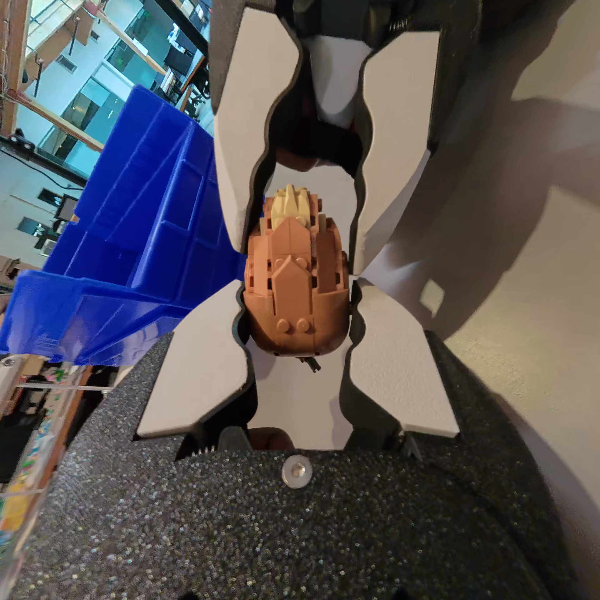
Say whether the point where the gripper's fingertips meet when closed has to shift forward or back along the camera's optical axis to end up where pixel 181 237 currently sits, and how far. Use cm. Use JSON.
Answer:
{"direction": "forward", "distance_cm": 6.4}

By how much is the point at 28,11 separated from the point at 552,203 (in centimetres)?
755.2

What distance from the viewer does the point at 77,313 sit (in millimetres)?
192

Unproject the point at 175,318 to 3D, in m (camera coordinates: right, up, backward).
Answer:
(-0.099, -0.015, -0.200)

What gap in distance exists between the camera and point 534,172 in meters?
0.153

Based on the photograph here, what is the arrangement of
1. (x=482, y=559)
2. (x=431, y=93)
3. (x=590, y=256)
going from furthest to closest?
(x=590, y=256) > (x=431, y=93) > (x=482, y=559)

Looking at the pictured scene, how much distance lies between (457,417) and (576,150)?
183 millimetres

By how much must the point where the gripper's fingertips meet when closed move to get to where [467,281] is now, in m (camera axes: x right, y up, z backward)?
(0.105, 0.002, -0.013)

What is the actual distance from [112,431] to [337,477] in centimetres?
5.4

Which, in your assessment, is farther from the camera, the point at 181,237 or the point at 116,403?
the point at 181,237

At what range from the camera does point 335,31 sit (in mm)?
108

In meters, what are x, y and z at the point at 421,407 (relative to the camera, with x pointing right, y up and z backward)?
(0.032, -0.028, -0.066)

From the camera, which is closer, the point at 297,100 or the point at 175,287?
the point at 297,100

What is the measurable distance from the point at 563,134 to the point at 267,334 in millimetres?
210

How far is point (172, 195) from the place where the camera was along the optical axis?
0.700 ft

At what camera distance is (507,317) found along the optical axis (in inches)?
5.41

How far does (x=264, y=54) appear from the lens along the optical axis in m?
0.099

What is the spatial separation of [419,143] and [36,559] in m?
0.147

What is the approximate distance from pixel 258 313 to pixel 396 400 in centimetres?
6.0

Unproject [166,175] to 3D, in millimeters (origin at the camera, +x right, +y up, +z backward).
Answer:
(-166, 154, -312)

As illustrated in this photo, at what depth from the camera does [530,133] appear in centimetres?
16.3

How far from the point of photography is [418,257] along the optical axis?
0.603 ft

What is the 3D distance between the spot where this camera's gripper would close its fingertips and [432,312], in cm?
9.1

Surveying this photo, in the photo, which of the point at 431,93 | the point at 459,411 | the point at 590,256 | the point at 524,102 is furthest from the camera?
the point at 524,102

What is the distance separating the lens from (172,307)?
0.655 feet

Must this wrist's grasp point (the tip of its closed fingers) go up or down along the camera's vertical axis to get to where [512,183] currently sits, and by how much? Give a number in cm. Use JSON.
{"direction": "up", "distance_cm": 6.4}
